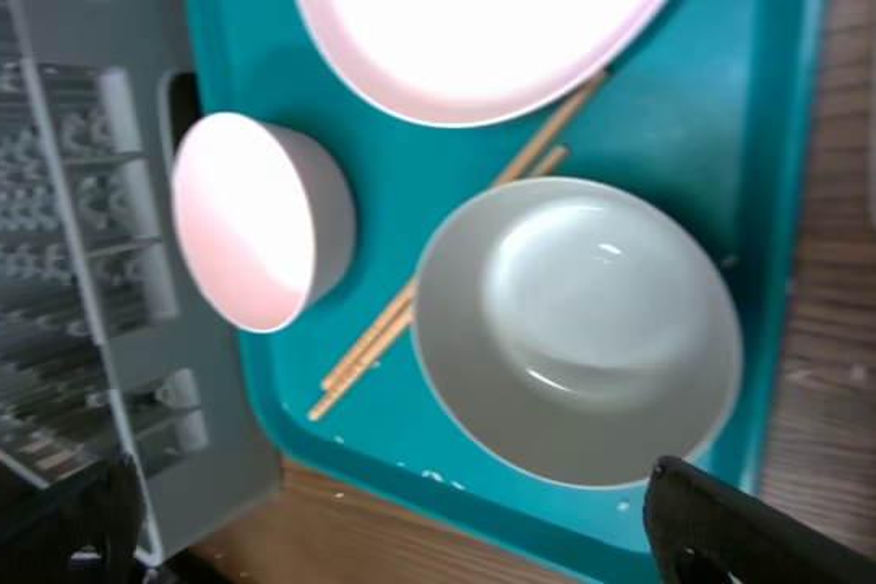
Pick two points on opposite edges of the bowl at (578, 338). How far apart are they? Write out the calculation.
Actual size ≈ 11.8 cm
Opposite edges: (414, 319), (741, 346)
Size in the image = √((741 − 414)² + (346 − 319)²) = 328 px
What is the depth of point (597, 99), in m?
0.205
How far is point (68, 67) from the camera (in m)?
0.285
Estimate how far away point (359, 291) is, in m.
0.309
